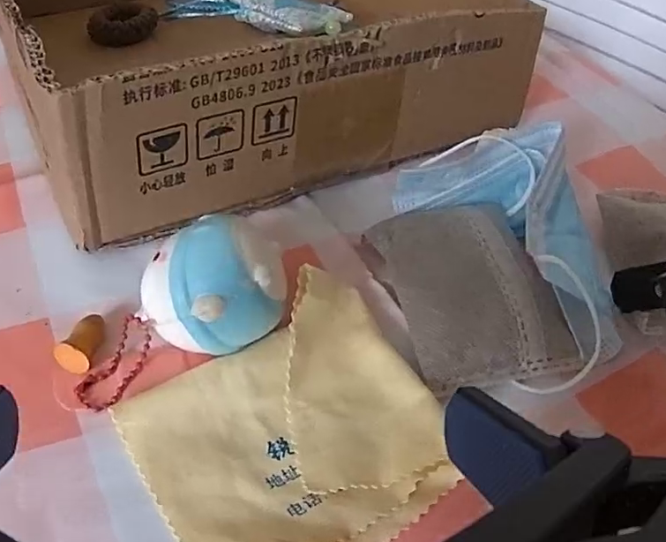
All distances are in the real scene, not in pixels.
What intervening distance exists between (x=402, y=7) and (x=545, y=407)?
29.4 centimetres

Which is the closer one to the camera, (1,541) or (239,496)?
(1,541)

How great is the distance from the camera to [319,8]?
1.231 feet

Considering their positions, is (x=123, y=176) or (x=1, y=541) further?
(x=123, y=176)

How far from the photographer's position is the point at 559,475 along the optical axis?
0.086 m

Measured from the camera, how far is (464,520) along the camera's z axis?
192 mm

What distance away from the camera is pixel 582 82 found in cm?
42.3

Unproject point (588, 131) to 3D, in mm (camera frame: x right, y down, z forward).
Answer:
(158, -82, 374)

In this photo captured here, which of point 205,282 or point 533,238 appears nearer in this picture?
point 205,282

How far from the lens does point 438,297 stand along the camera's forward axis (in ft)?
0.798

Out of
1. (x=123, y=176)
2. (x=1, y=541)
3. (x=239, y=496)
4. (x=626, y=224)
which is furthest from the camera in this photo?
(x=626, y=224)

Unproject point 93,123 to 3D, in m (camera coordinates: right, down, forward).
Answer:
(-0.083, -0.051, 0.214)

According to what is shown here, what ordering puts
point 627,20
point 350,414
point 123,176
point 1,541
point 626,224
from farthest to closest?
point 627,20, point 626,224, point 123,176, point 350,414, point 1,541

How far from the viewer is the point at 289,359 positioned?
222 mm

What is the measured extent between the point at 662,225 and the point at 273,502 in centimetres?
22.7

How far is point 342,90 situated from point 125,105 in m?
0.096

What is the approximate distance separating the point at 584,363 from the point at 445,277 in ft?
0.210

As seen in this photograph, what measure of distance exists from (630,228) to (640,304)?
0.058m

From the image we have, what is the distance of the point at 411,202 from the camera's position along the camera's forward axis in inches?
11.26

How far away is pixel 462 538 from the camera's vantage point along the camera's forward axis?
72mm

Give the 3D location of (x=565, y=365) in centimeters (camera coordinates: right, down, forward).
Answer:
(8.9, 3.6, 23.7)

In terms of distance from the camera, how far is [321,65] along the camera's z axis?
0.256m

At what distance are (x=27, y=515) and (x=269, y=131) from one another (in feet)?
0.566
